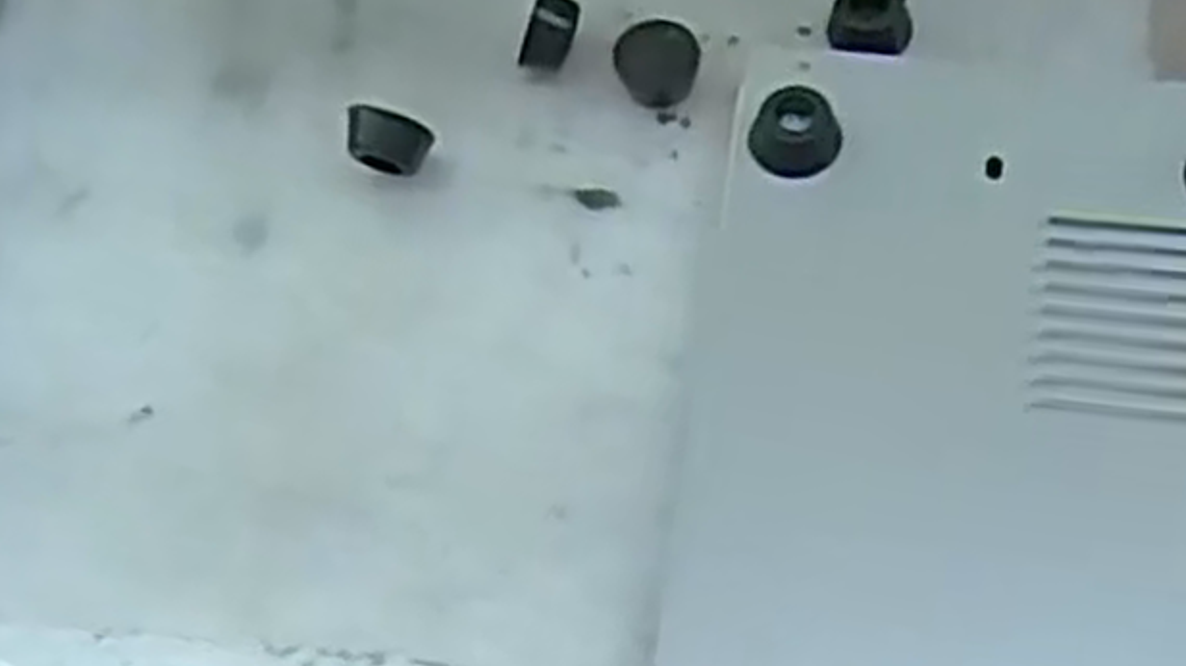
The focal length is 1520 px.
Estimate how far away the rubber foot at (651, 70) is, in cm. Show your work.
Opposite edges: (657, 18), (657, 110)
Physical span ~ 2.7 cm
Span in the image = 110 - 18 = 92 px
Depth = focal length * physical span / span in the image = 1520 * 2.7 / 92 = 44.6 cm
